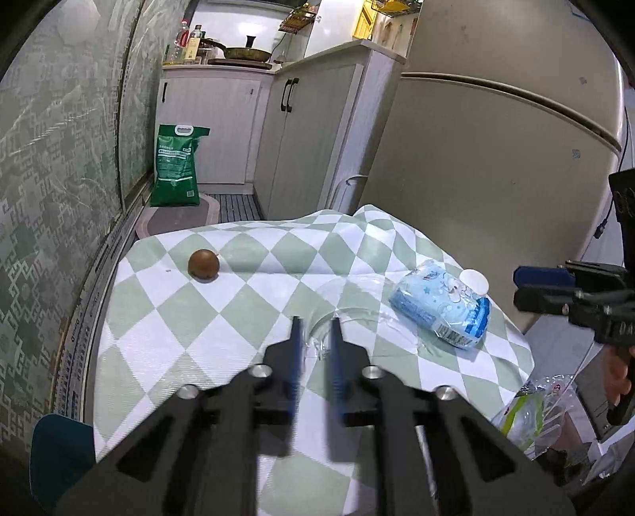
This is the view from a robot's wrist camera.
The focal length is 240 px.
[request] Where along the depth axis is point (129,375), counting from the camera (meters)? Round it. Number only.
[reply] 0.07
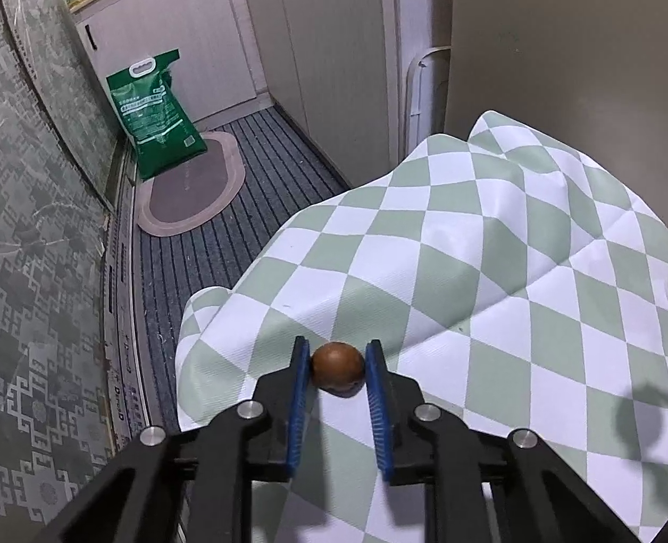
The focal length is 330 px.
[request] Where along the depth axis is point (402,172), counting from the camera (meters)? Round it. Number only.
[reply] 0.21
